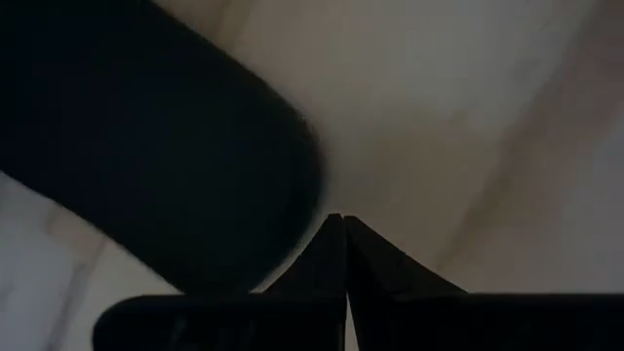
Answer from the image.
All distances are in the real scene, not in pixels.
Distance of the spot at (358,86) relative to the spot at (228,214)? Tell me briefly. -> About 73mm apart.
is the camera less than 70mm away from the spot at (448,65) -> no
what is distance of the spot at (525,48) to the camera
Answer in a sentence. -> The camera is 104mm from the spot at (525,48).
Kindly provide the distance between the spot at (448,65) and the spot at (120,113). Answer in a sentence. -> The distance is about 132mm.
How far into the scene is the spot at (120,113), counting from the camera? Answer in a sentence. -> It's 133mm away.
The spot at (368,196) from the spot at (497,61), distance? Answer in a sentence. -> My estimate is 64mm.
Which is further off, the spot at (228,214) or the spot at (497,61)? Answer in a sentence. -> It's the spot at (228,214).
